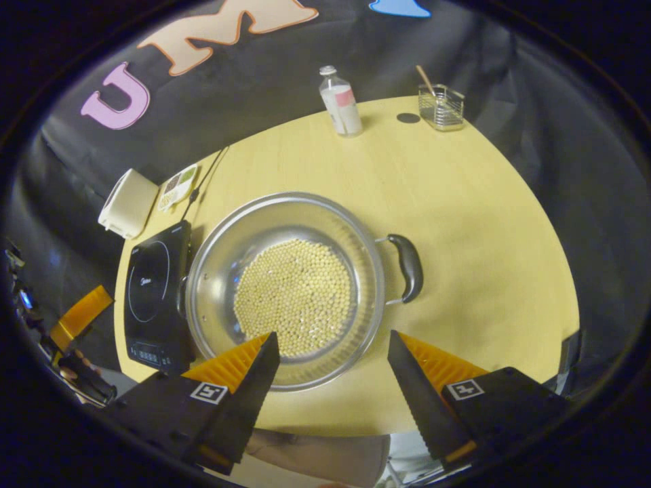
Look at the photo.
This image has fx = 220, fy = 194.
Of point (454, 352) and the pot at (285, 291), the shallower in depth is point (454, 352).
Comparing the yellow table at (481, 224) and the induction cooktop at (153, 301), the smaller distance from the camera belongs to the yellow table.
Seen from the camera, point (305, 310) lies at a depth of 286 mm.
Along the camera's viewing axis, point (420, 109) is 376 mm out.
